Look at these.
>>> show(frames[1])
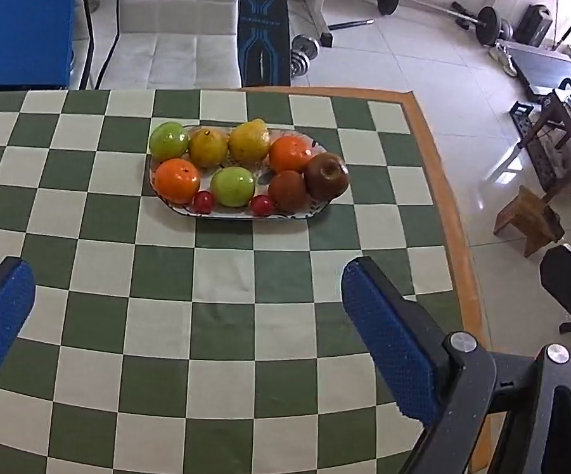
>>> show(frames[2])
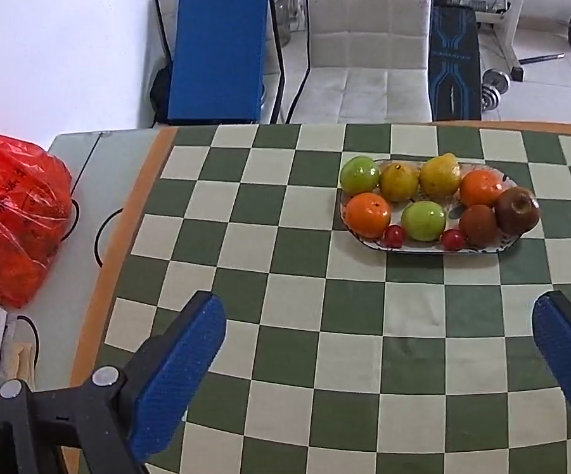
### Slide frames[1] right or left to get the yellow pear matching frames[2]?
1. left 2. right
2. right

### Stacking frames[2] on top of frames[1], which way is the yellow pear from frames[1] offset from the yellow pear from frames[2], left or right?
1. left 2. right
1. left

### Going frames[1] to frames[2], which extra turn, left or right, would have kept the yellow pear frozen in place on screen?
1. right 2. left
1. right

